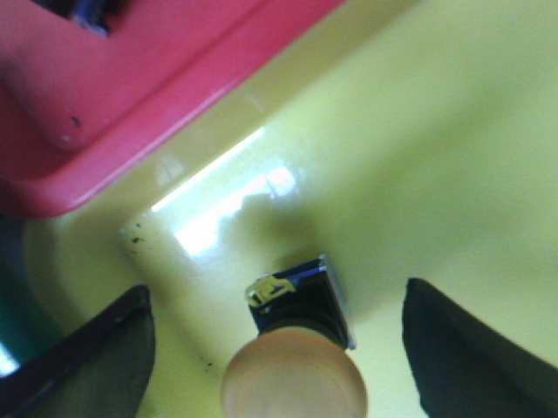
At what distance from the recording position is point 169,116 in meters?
0.15

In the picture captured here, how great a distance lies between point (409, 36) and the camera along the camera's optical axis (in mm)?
166

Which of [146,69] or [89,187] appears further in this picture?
[146,69]

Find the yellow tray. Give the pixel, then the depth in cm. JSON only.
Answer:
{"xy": [436, 131], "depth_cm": 17.1}

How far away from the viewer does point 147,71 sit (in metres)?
0.18

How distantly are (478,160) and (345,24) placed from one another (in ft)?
0.24

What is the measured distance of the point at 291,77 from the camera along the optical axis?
160 mm

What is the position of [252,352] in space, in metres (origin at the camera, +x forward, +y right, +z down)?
(0.118, -0.007, 0.042)

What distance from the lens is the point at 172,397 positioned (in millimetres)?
172

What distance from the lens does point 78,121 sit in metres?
0.19

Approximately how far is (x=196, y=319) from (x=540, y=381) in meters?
0.15

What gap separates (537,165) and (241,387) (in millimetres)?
138

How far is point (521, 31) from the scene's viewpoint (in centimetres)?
16.3

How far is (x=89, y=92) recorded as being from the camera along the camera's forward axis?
0.19m

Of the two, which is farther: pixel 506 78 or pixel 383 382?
pixel 383 382

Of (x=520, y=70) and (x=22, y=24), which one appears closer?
(x=520, y=70)

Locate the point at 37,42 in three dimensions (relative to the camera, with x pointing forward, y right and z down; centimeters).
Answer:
(18.6, -10.2, -6.7)
